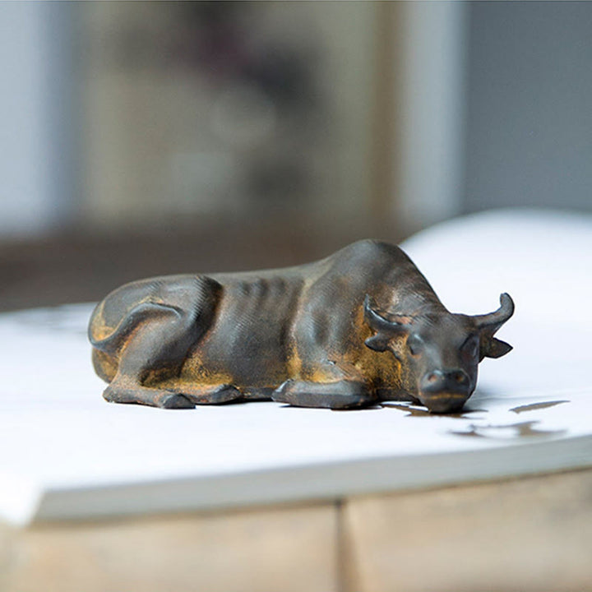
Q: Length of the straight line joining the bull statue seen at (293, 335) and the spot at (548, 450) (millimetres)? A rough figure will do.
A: 84 mm
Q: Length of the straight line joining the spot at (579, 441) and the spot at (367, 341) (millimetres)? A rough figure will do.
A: 65 mm
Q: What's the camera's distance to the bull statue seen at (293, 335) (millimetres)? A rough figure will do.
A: 459 mm
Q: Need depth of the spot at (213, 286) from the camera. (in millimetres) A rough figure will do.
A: 465 mm
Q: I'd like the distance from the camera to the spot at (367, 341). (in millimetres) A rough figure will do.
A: 447 mm
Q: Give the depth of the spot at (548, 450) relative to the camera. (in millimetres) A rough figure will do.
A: 414 mm
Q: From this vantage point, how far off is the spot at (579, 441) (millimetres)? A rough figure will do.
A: 419 mm
